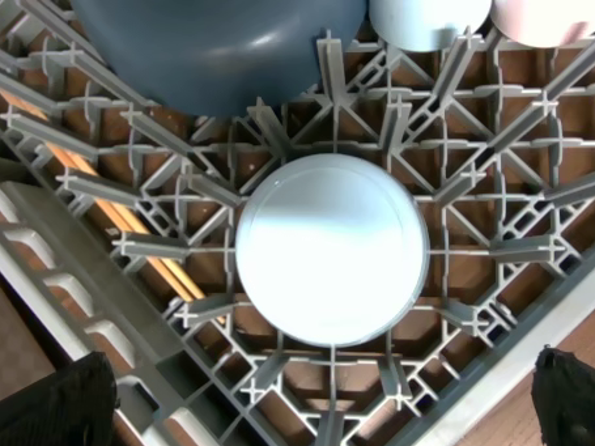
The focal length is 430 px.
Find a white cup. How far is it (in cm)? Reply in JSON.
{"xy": [419, 25], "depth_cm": 24.8}
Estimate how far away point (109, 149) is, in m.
0.320
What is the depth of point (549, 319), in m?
0.266
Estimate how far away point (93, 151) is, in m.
0.316
